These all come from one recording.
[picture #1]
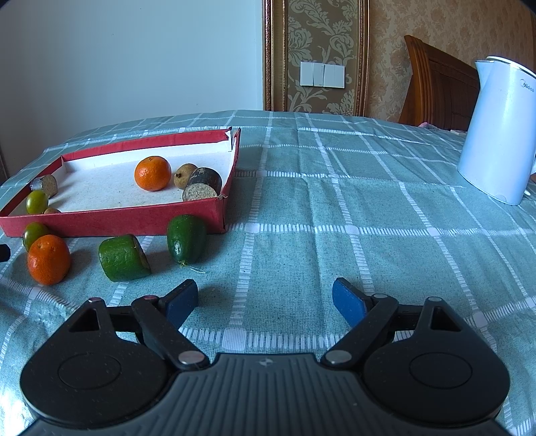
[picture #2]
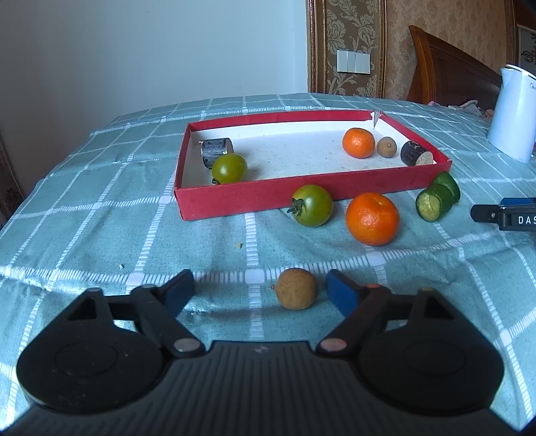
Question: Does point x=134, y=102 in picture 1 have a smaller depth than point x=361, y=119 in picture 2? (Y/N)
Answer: N

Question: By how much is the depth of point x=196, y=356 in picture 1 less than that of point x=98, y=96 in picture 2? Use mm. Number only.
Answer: 613

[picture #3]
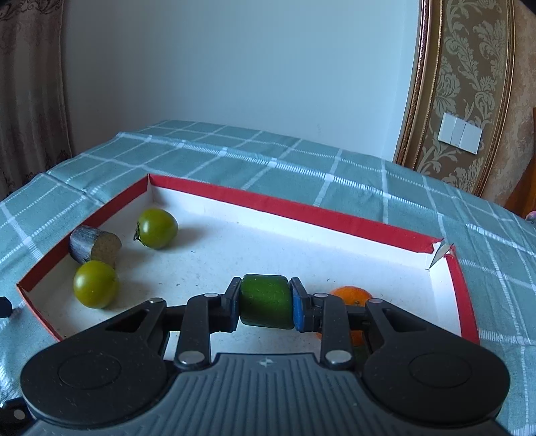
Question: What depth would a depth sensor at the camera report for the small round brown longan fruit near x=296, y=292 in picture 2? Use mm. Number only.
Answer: 136

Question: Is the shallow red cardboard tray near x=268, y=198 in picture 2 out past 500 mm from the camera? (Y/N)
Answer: N

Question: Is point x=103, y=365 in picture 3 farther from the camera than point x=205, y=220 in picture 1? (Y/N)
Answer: N

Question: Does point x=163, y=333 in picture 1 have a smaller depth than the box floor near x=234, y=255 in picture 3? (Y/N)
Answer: Y

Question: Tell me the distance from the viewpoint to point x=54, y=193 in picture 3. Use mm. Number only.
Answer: 272

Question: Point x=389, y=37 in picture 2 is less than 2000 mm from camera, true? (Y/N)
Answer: Y

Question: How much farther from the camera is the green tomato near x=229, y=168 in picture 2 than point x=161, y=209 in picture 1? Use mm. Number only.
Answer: 49

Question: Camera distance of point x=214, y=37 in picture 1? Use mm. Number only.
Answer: 683

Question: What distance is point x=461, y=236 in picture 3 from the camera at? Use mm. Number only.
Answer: 274

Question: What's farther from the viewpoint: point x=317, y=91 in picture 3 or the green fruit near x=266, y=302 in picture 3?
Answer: point x=317, y=91 in picture 3

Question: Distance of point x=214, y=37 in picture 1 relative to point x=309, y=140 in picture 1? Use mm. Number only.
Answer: 625

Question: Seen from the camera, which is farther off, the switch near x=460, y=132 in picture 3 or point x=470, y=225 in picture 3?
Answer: switch near x=460, y=132 in picture 3

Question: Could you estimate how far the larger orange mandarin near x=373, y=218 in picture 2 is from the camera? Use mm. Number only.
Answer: 172

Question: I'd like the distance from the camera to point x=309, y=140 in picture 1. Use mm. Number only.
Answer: 413

